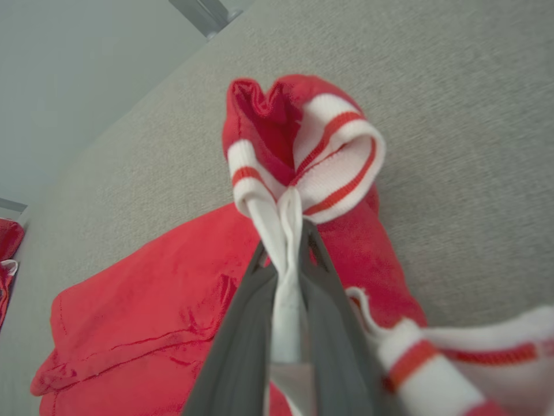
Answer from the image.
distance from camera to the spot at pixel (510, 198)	4.8 in.
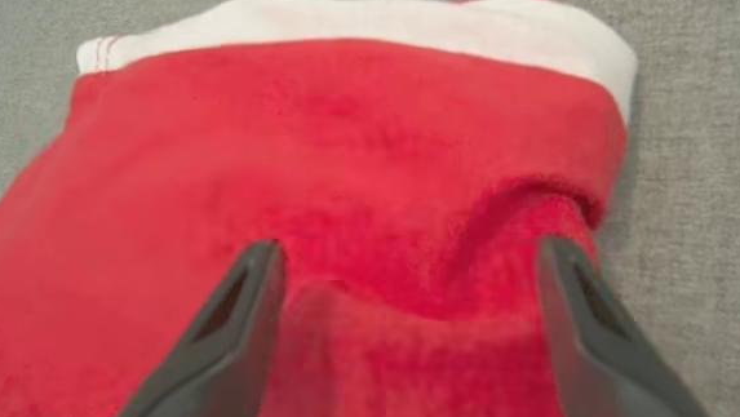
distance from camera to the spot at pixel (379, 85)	5.4 in.
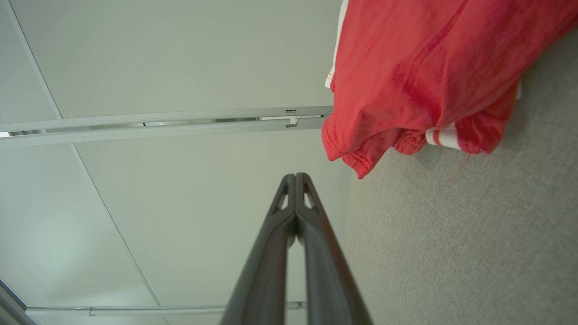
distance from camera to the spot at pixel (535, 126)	4.5 in.
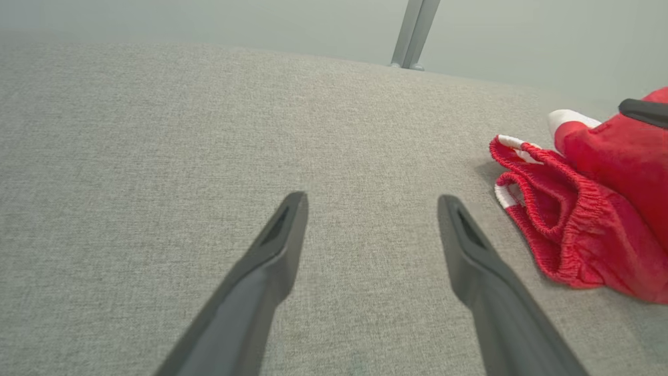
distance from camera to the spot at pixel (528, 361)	2.3 in.
